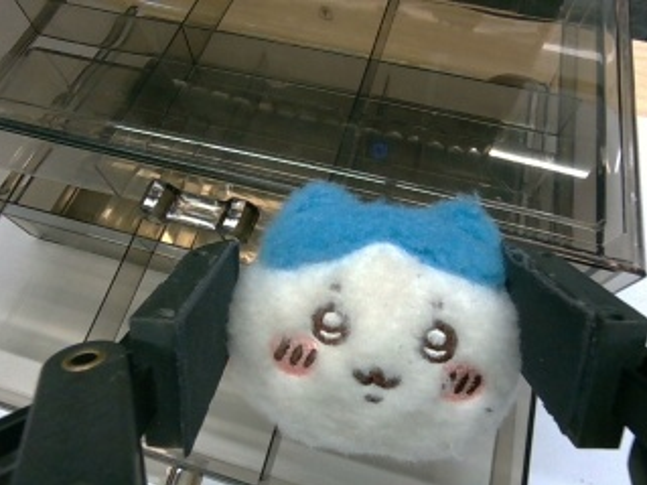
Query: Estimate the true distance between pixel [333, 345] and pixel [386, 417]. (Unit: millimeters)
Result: 14 mm.
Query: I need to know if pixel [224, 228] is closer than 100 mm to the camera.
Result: No.
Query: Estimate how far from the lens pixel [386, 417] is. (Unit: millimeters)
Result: 68 mm.
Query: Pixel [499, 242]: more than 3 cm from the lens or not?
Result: Yes.
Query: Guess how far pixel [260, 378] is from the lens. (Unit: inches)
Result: 2.9 in.
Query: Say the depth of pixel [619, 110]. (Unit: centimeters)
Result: 12.1 cm.
